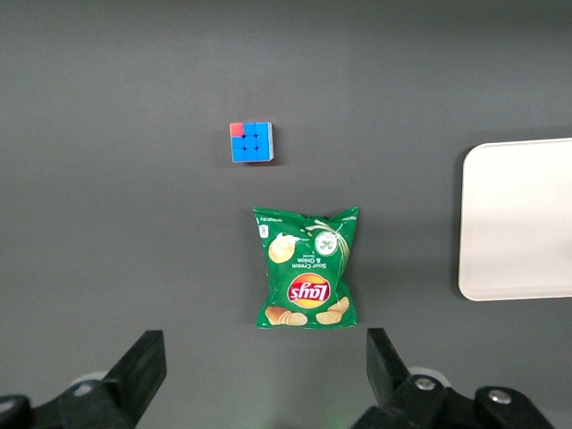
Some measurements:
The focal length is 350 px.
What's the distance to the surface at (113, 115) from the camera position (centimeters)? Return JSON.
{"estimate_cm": 54}
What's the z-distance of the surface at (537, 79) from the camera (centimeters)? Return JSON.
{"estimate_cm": 52}
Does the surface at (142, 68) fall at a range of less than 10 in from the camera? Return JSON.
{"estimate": false}
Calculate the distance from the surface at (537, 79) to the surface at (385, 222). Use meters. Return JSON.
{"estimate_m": 0.31}
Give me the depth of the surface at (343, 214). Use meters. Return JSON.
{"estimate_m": 0.55}
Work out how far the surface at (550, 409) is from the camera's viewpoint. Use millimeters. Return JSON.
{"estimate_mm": 656}
